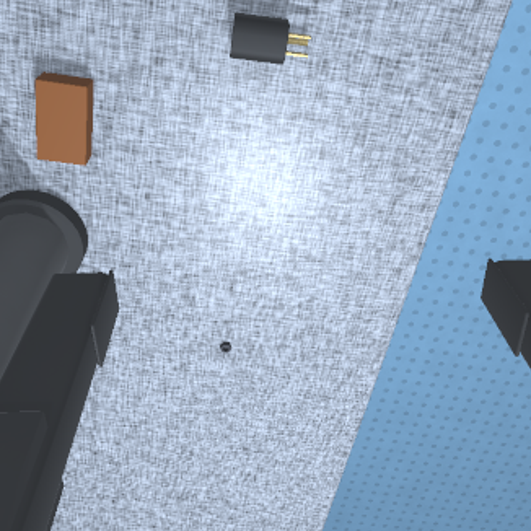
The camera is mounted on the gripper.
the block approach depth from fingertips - 301 millimeters
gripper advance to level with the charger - 289 millimeters
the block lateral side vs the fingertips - left
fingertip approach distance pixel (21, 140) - 322 millimeters
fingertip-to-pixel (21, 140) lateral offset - left by 189 millimeters
